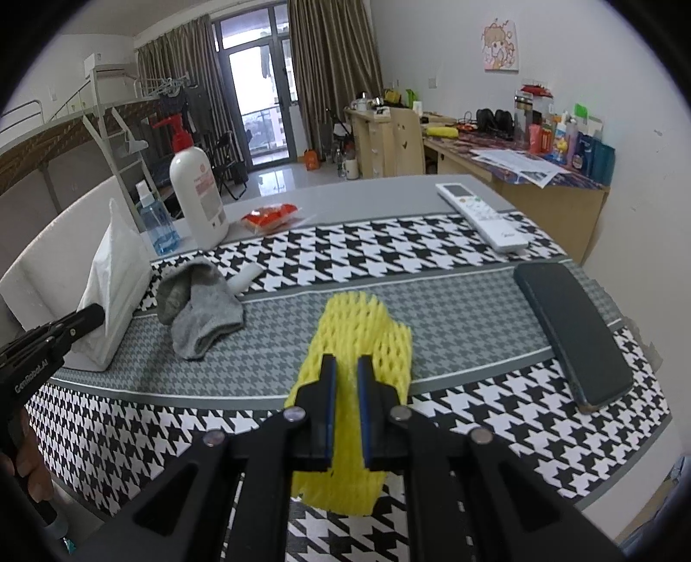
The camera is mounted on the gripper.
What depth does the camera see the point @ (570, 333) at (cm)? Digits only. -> 15.6
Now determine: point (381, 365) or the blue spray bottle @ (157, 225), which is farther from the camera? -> blue spray bottle @ (157, 225)
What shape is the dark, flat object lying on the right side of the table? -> A rectangle with rounded corners
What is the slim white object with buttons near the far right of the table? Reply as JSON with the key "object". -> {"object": "remote control"}
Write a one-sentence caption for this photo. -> A gripper reaches toward a yellow cloth on a houndstooth-patterned table in a cluttered dorm-like room.
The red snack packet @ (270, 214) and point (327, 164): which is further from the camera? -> point (327, 164)
